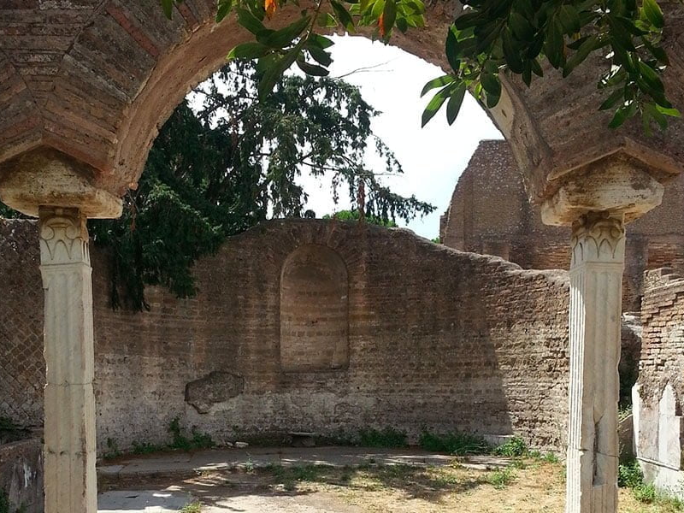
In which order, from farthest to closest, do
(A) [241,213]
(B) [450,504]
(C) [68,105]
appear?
(A) [241,213]
(B) [450,504]
(C) [68,105]

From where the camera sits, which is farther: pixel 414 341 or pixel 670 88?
pixel 414 341

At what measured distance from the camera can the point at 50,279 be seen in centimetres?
400

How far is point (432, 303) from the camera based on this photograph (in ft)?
43.6

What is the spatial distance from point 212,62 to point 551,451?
9344 millimetres

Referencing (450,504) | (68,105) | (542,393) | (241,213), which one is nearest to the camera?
(68,105)

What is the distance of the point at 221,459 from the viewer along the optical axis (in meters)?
11.4

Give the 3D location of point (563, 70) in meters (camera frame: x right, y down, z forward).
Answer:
(0.77, -0.64, 2.31)

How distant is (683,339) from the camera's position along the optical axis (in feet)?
27.0

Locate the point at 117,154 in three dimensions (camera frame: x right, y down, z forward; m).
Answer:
(-1.34, -0.61, 3.91)

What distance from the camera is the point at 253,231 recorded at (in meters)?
13.8

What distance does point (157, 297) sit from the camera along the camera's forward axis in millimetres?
12596

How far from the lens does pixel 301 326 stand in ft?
46.7

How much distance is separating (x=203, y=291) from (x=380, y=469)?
5.14m

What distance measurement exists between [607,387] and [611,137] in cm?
145

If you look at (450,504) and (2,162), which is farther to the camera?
(450,504)

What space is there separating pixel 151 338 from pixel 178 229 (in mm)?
2178

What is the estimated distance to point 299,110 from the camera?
51.8 ft

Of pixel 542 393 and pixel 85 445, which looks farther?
pixel 542 393

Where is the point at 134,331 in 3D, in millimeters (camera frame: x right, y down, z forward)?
(-3834, 1383, 12142)

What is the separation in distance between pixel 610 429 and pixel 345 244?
33.7 ft

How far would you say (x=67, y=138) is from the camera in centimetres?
364

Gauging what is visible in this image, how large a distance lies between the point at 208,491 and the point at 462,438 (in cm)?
530
